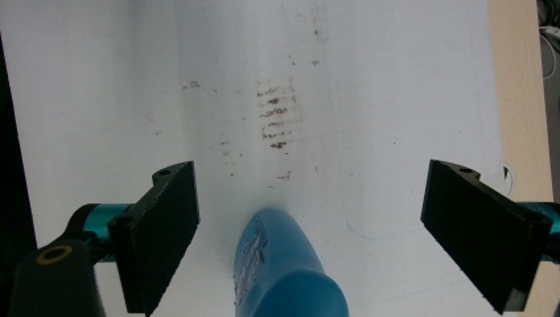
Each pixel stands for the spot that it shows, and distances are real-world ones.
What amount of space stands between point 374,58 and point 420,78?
0.059 metres

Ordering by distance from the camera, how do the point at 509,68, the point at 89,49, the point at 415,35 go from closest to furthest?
the point at 89,49, the point at 415,35, the point at 509,68

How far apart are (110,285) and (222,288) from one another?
0.354 feet

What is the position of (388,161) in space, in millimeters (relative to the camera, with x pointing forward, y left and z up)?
(316, -121, -4)

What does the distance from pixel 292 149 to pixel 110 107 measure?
0.182 m

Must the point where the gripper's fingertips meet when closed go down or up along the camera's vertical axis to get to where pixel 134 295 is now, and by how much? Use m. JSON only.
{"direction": "down", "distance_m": 0.025}

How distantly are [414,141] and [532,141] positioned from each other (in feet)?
0.589

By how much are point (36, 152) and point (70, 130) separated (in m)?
0.036

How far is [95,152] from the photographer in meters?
0.273

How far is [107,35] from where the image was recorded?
272 millimetres

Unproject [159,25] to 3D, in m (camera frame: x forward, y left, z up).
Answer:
(0.279, 0.117, 0.129)

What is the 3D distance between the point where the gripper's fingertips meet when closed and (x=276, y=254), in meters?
0.088

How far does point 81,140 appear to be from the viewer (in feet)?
0.889

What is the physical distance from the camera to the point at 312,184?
304 mm

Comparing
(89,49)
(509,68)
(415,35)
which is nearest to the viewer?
(89,49)

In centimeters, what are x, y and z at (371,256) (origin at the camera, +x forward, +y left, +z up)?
(31.6, -10.2, -10.9)

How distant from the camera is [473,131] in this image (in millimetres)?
331

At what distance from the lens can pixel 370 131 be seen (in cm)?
31.2

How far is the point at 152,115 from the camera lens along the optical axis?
0.917ft

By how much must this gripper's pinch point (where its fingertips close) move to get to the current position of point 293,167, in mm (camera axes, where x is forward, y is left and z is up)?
(189, -6, -3)

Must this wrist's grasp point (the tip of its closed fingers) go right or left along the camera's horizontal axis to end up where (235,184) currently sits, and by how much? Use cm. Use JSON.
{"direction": "left", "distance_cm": 5.3}

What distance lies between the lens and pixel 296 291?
0.139 meters

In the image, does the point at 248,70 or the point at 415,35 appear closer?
the point at 248,70

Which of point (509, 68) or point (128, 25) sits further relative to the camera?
point (509, 68)

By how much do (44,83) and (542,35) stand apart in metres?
0.589

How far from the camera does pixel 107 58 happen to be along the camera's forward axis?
10.73 inches

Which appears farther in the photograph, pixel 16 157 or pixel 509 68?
pixel 509 68
